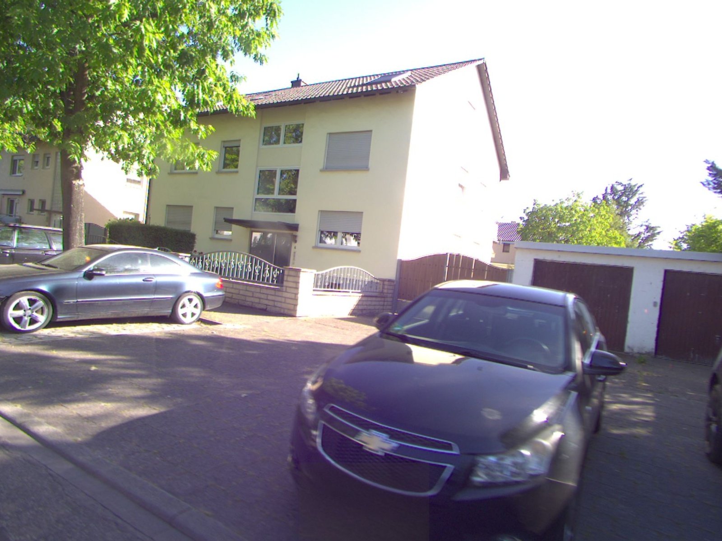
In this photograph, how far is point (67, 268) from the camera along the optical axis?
746cm

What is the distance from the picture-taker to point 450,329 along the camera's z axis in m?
4.47

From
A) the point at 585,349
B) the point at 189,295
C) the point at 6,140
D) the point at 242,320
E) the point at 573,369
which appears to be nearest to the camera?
the point at 573,369

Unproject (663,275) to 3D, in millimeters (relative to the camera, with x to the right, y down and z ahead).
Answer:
(7526, 123, 10923)

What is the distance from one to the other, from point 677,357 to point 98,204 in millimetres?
29827

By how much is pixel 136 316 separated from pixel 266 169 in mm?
11289

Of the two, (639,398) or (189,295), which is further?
(189,295)

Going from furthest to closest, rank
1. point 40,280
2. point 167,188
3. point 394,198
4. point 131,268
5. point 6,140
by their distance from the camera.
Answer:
point 167,188, point 6,140, point 394,198, point 131,268, point 40,280

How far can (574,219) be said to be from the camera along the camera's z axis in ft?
127

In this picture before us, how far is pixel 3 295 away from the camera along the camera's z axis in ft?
21.2

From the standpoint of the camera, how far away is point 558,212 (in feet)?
135

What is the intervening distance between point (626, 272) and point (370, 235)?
7792 mm

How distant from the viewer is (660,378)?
27.1 feet

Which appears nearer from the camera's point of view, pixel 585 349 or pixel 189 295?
pixel 585 349

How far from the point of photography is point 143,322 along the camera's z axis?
8.66 m

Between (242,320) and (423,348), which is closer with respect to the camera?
(423,348)

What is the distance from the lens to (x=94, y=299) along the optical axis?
7.45 m

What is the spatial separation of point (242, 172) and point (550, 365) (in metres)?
17.7

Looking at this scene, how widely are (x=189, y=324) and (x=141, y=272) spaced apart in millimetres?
1374

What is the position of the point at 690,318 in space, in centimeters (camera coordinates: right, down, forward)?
(808, 114, 1073)

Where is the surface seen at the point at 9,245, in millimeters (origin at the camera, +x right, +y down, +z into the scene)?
(-8448, -569, 10909)

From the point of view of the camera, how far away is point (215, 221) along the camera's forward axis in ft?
65.1

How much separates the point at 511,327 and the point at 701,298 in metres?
8.57
